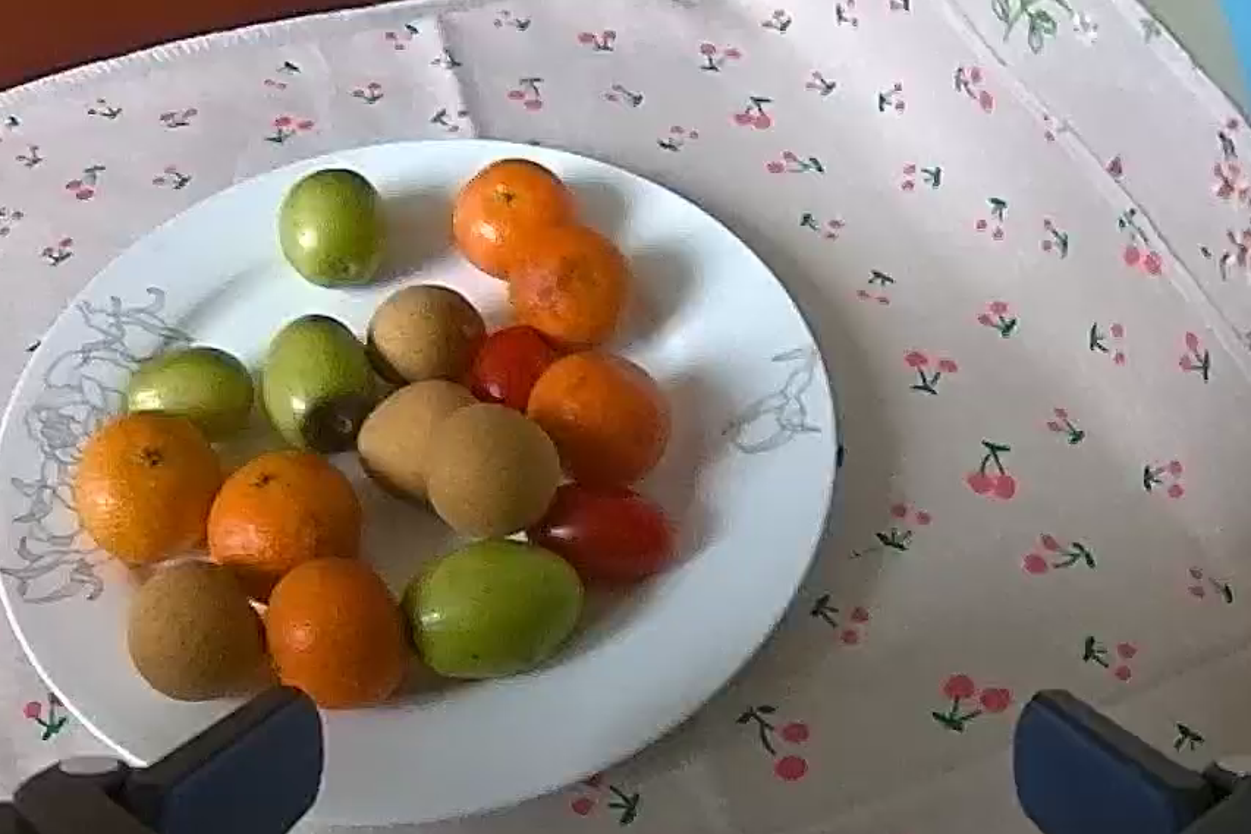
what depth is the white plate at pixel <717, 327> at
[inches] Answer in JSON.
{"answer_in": 11.0}
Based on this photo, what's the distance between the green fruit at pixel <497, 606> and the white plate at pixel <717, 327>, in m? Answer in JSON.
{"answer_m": 0.106}
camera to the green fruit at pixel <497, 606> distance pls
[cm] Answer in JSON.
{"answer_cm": 20.6}
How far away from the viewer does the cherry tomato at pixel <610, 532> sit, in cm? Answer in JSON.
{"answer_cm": 22.7}
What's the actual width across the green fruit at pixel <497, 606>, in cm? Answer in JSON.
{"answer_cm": 3.5}
